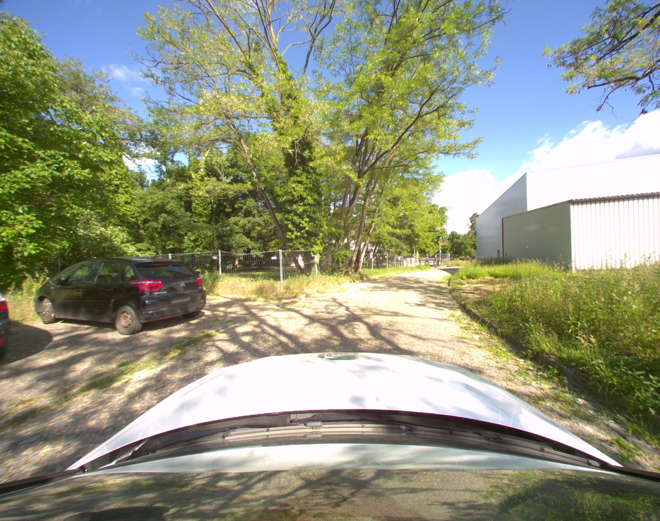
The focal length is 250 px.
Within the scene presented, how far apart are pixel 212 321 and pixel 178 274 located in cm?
150

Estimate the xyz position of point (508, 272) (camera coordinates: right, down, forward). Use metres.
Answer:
(10.31, 0.81, 14.69)

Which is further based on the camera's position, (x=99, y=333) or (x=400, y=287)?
(x=400, y=287)

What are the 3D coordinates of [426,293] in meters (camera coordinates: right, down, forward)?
(4.06, 1.50, 10.86)

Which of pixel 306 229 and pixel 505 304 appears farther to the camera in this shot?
pixel 306 229

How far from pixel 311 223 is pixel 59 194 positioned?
10.5 metres

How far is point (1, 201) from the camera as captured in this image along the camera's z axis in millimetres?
8328

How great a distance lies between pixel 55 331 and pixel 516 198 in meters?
55.6

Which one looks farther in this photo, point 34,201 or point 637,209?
point 637,209

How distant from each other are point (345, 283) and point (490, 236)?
6389 cm

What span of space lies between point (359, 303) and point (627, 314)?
238 inches

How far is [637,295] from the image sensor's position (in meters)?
3.76

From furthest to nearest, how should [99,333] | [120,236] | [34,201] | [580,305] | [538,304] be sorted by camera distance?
1. [120,236]
2. [34,201]
3. [99,333]
4. [538,304]
5. [580,305]

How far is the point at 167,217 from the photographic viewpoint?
23339 millimetres

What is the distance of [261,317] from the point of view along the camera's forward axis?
22.6ft

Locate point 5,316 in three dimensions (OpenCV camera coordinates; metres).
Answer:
(-4.80, 0.83, 3.61)

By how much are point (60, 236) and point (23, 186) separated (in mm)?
3829

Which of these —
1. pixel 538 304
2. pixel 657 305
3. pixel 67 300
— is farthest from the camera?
pixel 67 300

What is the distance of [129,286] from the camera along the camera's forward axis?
501 cm

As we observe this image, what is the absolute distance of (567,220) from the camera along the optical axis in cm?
1424

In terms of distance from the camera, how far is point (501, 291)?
22.0 feet

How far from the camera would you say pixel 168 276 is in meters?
5.71

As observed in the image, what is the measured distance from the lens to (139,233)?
23738 mm
